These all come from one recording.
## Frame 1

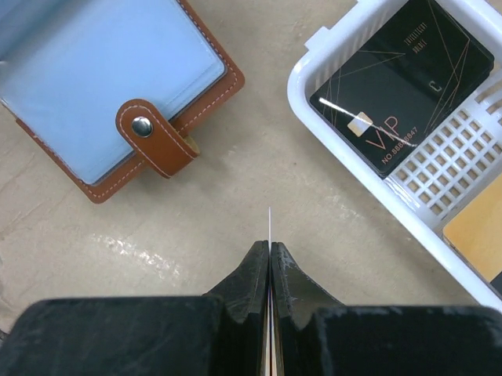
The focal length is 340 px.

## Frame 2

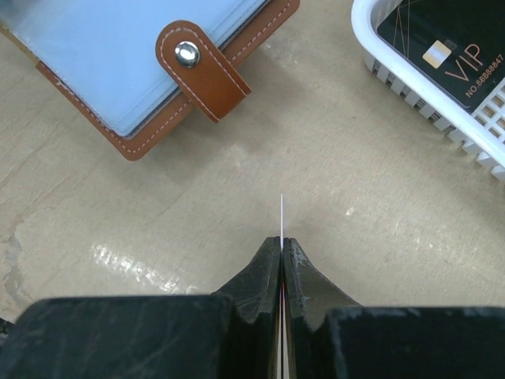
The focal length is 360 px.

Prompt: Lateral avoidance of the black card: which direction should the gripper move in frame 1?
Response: left

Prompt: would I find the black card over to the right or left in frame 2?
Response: right

